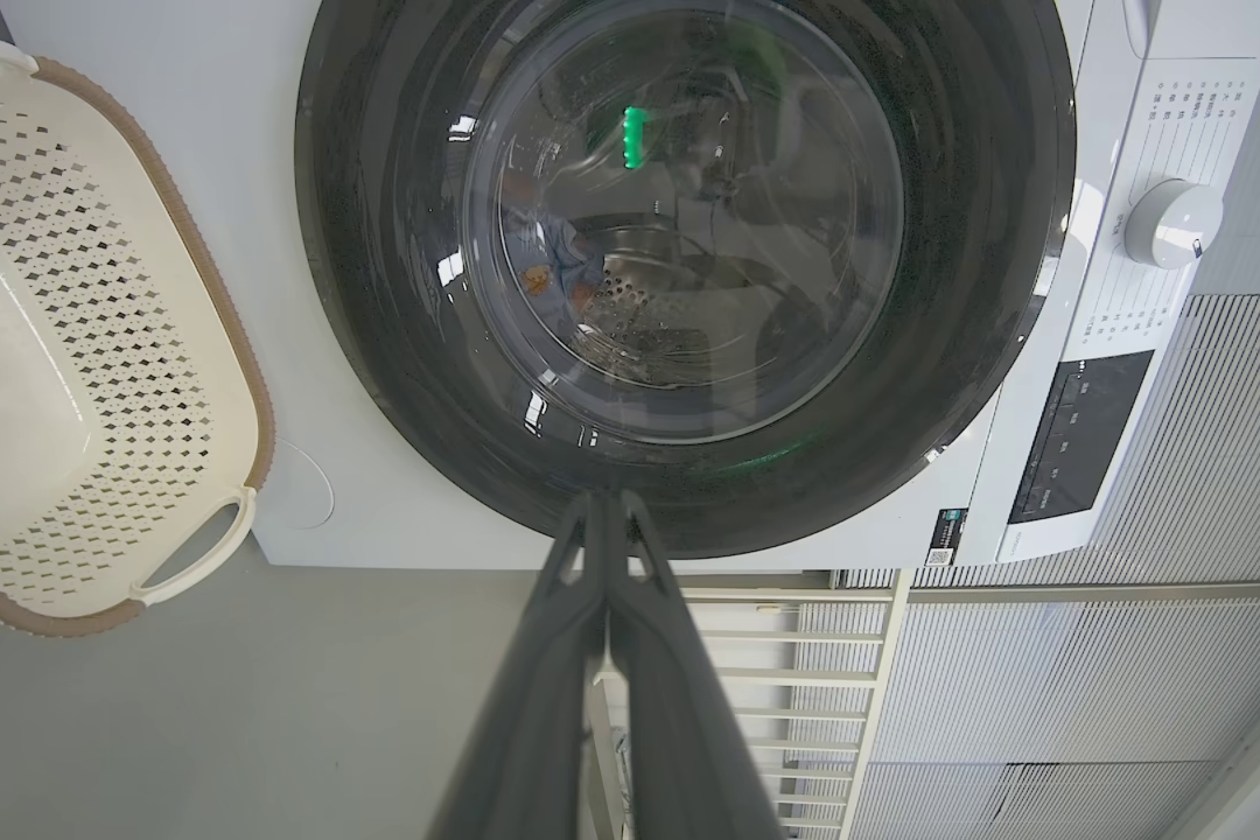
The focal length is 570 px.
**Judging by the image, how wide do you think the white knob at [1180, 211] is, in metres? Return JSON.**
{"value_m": 0.049}

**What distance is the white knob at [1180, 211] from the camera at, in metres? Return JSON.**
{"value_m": 0.316}

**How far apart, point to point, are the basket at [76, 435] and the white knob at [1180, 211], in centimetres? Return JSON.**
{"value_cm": 75.1}

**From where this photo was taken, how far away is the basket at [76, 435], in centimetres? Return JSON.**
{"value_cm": 41.1}

